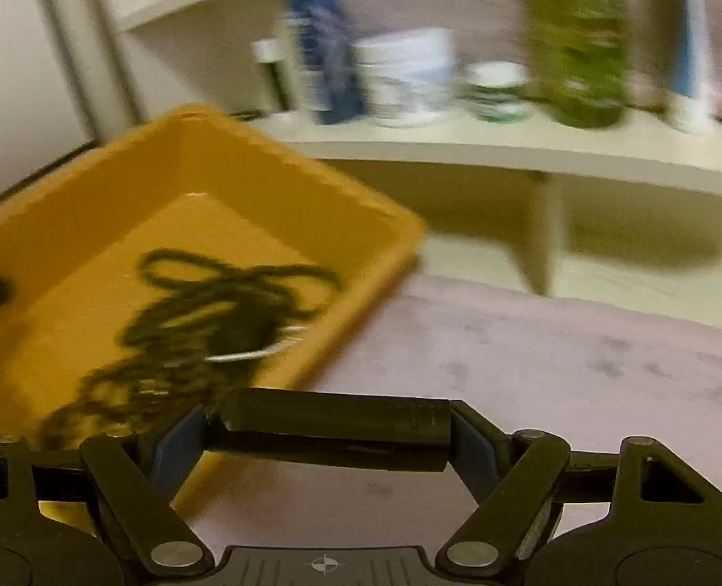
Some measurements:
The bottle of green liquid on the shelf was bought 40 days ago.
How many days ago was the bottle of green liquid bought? 40 days
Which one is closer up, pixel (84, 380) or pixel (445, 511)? pixel (445, 511)
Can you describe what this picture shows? A black gripper holds a dark oblong object over a pale pink surface, with a yellow-orange bin of tangled dark cord and a shelf of bottles and jars behind it.
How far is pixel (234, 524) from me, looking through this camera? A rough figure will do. 205 millimeters
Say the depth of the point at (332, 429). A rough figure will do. 122 millimeters
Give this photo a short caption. Gripper holding a dark object near a bin
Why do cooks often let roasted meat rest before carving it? Resting helps the meat hold on to more of its juices when it is cut.
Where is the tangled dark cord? In the yellow-orange bin
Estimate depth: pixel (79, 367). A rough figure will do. 254 millimeters
